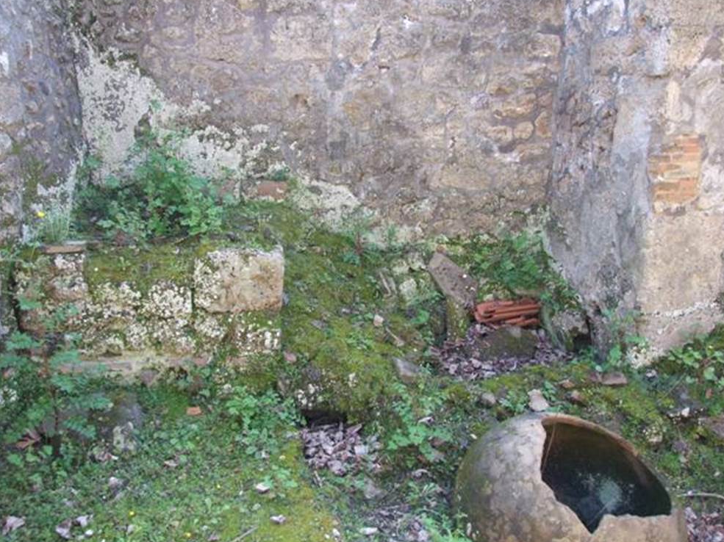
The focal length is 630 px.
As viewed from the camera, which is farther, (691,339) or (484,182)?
(484,182)

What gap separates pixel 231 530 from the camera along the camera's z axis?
2.65m

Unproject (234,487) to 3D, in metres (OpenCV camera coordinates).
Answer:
(-0.59, 0.99, 2.92)

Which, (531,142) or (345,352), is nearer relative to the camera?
(345,352)

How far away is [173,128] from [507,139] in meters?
2.33

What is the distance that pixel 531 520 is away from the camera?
2.56 metres

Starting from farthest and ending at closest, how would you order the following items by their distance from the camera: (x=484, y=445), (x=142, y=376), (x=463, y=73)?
(x=463, y=73), (x=142, y=376), (x=484, y=445)

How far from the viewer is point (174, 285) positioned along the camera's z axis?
3.41m

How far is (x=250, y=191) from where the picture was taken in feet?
14.4

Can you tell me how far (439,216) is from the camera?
183 inches

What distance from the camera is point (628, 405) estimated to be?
11.7 ft

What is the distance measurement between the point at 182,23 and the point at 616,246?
3.09 m

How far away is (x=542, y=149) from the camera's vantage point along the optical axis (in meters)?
4.60

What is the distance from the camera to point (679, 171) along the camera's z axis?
353 cm

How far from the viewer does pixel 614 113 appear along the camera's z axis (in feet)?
12.3

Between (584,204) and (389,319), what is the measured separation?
1.49m

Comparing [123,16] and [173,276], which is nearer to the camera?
[173,276]

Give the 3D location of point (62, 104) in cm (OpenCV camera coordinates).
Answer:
(-180, -100, 382)

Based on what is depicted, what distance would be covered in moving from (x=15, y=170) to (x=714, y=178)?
378 centimetres

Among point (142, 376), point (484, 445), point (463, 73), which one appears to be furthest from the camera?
point (463, 73)

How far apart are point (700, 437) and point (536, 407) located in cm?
92

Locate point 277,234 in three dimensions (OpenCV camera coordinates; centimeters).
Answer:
(-56, -24, 421)

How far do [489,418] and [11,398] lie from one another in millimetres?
2451
